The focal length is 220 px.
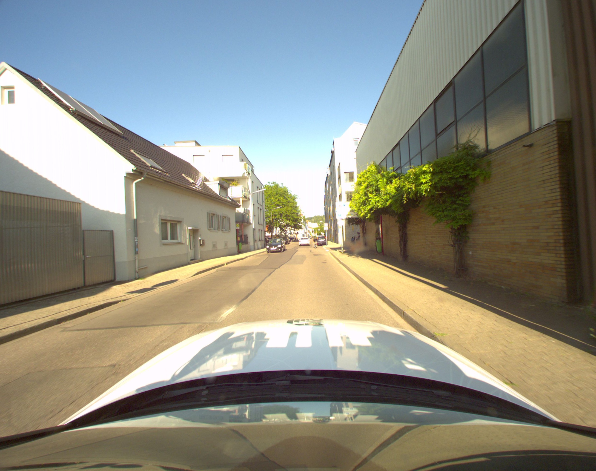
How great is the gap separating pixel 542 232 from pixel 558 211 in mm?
423

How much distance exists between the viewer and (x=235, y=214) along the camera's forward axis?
875 inches

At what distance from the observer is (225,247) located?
19156 mm

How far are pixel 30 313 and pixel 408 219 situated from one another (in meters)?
12.6

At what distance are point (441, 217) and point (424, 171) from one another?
135 centimetres

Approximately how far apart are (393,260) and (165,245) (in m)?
11.8

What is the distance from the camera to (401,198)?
758 centimetres

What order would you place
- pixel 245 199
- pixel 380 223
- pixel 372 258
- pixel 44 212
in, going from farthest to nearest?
pixel 245 199 > pixel 380 223 > pixel 372 258 > pixel 44 212

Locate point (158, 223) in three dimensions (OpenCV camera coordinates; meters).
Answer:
(-7.23, -0.54, 11.21)

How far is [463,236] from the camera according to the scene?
601cm

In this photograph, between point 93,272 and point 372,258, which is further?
point 372,258

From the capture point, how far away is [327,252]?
1951cm

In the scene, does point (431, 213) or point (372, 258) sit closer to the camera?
point (431, 213)

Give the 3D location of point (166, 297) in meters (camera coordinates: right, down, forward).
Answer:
(-4.23, 1.93, 6.95)

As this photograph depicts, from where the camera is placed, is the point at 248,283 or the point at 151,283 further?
the point at 151,283

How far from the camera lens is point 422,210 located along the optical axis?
22.0 feet

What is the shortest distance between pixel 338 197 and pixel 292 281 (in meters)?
26.5

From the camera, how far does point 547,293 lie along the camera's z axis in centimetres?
398

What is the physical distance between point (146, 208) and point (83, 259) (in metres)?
3.30

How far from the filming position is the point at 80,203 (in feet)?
30.0

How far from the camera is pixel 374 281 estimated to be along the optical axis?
6.79m

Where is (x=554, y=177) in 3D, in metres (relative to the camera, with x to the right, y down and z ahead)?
(4.23, -0.94, 3.74)

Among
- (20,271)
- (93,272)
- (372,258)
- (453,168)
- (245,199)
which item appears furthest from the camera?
(245,199)
